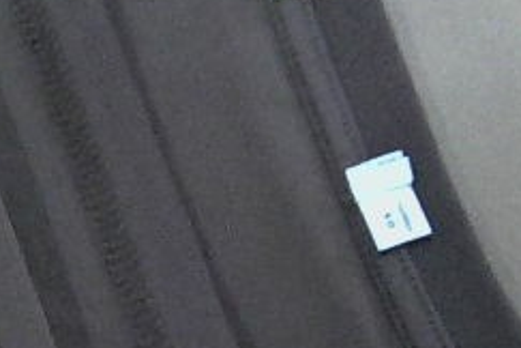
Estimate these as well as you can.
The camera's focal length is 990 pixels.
What's the real length of the white label seen at x=382, y=179, longest dimension? Roughly is fine. Reply in plain English. Answer: The span of the white label seen at x=382, y=179 along its longest direction is 19 mm.
What is the distance between the camera and the white label seen at x=382, y=179? Roughly is fine. Reply in plain English. Answer: The range from the camera to the white label seen at x=382, y=179 is 209 mm.
Would you mind estimating how wide the white label seen at x=382, y=179 is? Roughly is fine. Reply in plain English. Answer: The real width of the white label seen at x=382, y=179 is roughly 12 mm.
